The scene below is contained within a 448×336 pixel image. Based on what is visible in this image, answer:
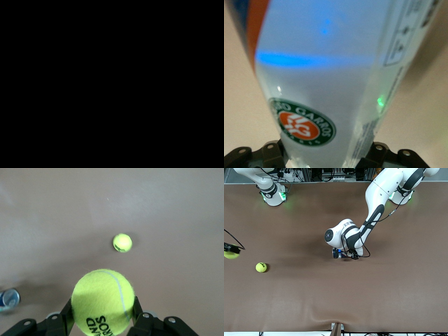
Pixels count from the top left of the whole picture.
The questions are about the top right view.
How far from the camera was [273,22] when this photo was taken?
0.073 meters

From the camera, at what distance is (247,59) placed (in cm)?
12.2

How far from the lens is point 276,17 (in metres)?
0.071

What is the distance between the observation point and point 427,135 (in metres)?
0.197

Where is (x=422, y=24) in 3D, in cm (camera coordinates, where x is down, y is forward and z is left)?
(-4.4, 9.6, -6.1)

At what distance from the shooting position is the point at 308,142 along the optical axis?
0.086 metres

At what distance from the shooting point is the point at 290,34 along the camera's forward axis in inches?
2.91

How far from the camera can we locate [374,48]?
0.092m

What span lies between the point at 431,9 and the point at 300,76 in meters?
0.097

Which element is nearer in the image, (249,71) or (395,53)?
(395,53)

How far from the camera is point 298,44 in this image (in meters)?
0.076

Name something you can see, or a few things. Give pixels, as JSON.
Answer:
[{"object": "clear tennis ball can", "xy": [318, 80]}]

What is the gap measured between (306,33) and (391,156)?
108mm

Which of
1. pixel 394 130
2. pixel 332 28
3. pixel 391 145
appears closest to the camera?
pixel 332 28

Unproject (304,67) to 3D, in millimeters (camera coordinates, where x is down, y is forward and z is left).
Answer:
(-10, 75, 18)

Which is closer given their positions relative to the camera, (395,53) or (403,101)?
(395,53)

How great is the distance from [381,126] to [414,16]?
0.140m

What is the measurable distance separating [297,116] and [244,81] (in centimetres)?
10.1
